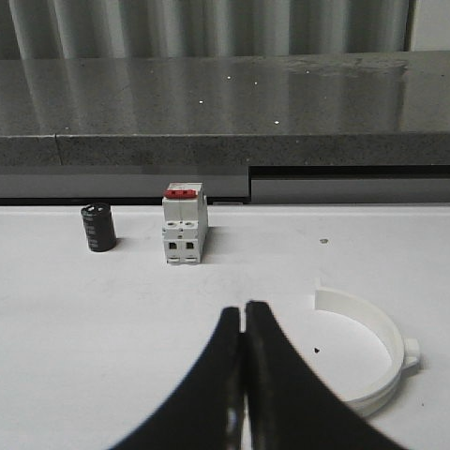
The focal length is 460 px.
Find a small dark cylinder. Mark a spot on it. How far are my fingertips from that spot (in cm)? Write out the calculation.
Where the fingertips would meet: at (252, 340), depth ≈ 11.7 cm
Small dark cylinder: at (97, 215), depth ≈ 48.2 cm
Forward = object depth - fingertip depth = 48.2 - 11.7 = 36.5 cm
Right of the fingertips ≈ -15.3 cm
Down from the fingertips ≈ -3.1 cm
Total distance = sqrt(forward^2 + right^2 + down^2) = sqrt(36.5^2 + (-15.3)^2 + (-3.1)^2) = 39.7 cm
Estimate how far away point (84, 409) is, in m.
0.318
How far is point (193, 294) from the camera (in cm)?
42.7
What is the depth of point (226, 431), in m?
0.065
